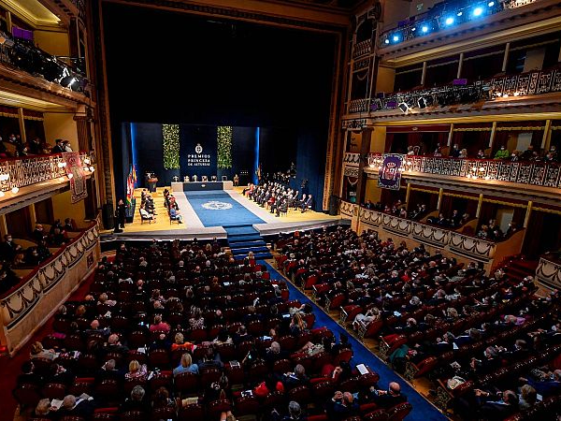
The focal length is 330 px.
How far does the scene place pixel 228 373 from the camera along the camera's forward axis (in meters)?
6.82

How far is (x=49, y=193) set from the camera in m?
10.6

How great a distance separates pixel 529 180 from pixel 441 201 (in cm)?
570

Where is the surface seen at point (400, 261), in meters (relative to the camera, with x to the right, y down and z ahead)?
(4.89, 2.11, 14.50)

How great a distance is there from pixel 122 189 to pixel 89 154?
12.5ft

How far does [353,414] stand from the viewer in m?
6.00

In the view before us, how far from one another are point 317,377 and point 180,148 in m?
26.1

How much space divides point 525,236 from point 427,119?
6.84 metres

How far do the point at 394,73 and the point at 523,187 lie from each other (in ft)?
35.3

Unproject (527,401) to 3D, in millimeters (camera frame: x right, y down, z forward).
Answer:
(4531, 3545, 6749)

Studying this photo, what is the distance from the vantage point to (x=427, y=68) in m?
19.9

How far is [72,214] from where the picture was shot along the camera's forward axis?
14709mm

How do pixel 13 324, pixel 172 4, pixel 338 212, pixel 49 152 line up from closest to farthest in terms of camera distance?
pixel 13 324, pixel 49 152, pixel 172 4, pixel 338 212

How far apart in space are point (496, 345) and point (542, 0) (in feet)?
40.4

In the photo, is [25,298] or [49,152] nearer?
[25,298]

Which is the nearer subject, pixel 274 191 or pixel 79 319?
pixel 79 319

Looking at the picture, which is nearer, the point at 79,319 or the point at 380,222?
the point at 79,319

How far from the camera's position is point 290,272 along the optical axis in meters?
14.1

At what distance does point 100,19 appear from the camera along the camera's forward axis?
1603 cm

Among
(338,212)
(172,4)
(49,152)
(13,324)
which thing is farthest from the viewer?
(338,212)

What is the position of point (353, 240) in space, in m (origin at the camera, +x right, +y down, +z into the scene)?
(3.57, 1.52, 17.16)

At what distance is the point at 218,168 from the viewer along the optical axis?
31.5 m

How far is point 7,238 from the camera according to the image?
9.69m
